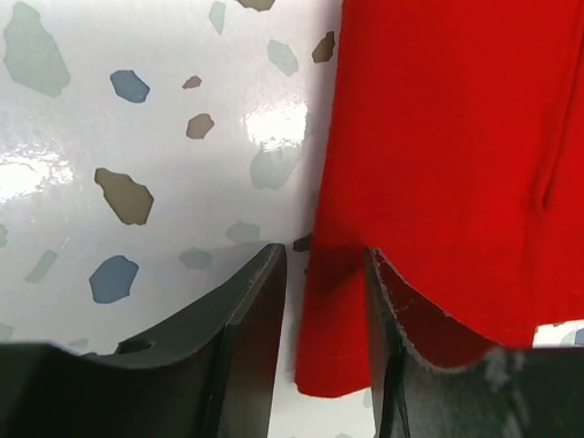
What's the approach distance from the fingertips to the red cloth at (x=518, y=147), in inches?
About 2 inches along the axis.

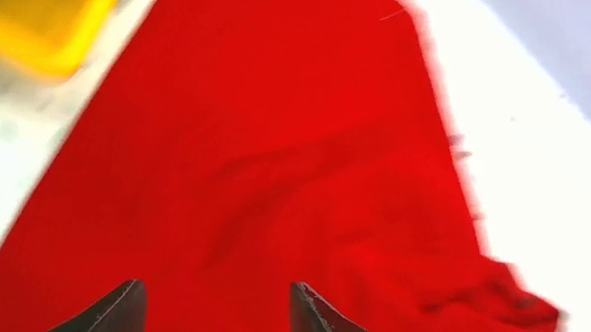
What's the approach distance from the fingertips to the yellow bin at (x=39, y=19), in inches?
About 8 inches along the axis.

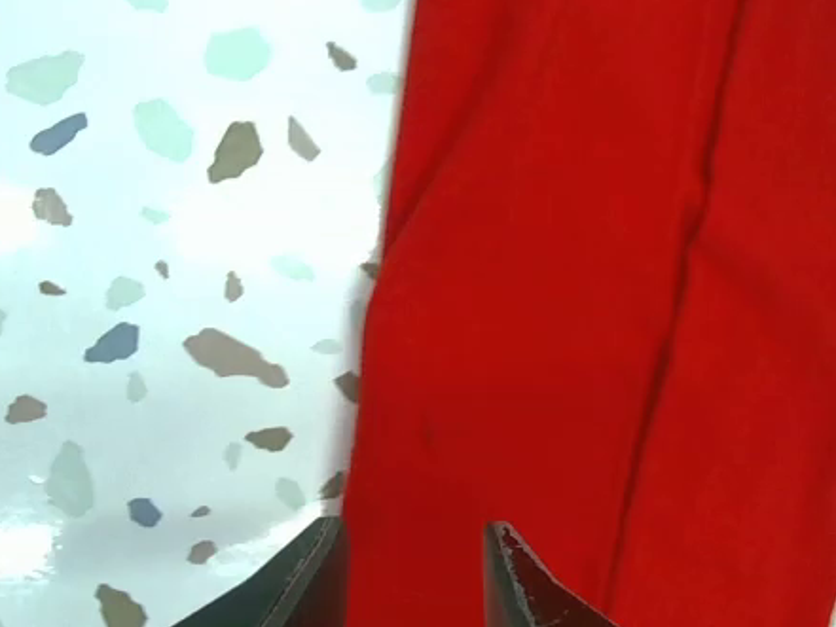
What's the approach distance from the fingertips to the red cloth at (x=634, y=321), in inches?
About 5 inches along the axis.

